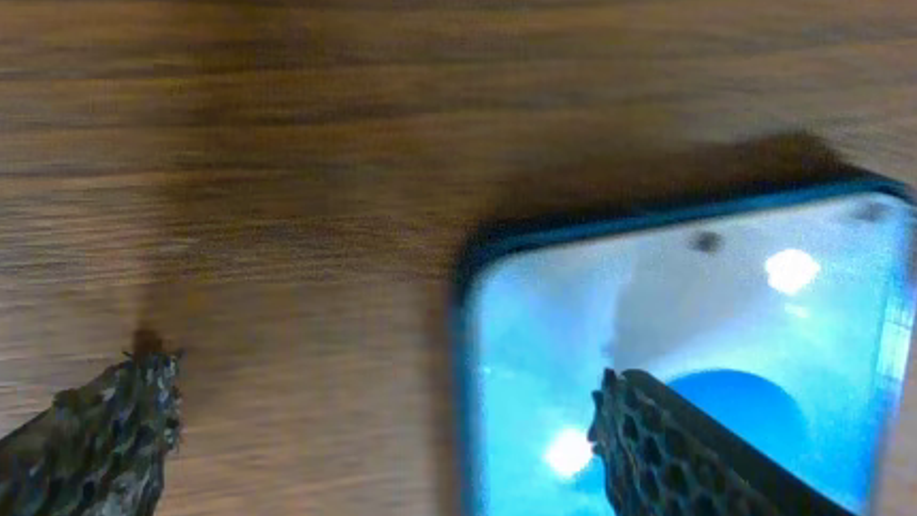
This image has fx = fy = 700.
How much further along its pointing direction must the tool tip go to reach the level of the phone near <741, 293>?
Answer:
In the gripper's forward direction, the gap from the tips to the phone near <741, 293> measures 0.6 inches.
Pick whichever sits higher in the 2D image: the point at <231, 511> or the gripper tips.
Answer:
The gripper tips are higher in the 2D image.
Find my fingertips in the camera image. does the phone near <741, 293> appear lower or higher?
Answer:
The phone near <741, 293> is higher in the camera image.
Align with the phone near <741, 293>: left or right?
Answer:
The phone near <741, 293> lies to the gripper's right.
